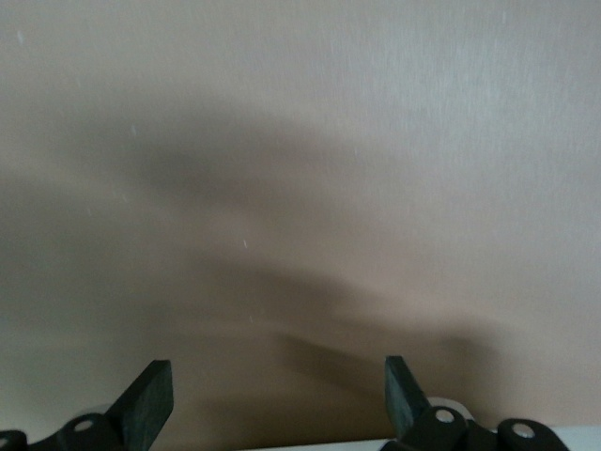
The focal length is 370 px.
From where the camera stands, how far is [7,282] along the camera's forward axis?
0.213 meters

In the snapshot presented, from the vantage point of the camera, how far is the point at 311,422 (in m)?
0.230

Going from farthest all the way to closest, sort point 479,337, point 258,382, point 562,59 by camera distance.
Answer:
point 258,382 > point 479,337 > point 562,59

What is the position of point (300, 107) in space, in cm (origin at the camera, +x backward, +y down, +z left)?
(-17.1, -5.7, 0.2)

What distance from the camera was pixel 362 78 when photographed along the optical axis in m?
0.165

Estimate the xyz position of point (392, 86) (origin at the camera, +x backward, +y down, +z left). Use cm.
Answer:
(-16.5, -6.5, -4.0)

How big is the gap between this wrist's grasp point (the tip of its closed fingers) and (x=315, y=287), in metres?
0.050

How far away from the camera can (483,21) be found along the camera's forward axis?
154 mm

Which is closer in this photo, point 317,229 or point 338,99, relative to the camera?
point 338,99

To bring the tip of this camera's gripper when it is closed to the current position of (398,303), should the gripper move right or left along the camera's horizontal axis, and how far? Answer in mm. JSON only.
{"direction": "right", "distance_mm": 62}

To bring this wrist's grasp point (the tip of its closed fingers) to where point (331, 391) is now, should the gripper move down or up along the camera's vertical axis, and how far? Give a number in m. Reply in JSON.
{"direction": "down", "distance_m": 0.036}

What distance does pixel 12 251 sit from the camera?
20.7cm

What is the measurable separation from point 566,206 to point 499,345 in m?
0.083

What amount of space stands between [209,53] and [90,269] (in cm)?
13.6

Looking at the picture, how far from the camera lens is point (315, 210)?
18.6 cm

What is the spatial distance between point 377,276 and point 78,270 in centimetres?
16.9

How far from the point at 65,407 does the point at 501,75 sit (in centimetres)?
32.1

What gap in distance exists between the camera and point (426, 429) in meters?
0.099

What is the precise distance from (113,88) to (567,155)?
218 mm

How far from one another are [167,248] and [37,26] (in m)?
0.120

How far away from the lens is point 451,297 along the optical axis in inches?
7.69

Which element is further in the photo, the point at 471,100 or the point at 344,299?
the point at 344,299

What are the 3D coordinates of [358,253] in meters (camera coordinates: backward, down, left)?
(-0.191, 0.012, -0.029)

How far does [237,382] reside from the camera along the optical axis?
22.4 centimetres

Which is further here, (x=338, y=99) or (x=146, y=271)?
(x=146, y=271)

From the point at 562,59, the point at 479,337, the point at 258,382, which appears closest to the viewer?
the point at 562,59

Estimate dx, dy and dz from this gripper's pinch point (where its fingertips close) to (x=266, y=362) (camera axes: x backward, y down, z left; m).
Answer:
(-0.053, 0.017, 0.012)
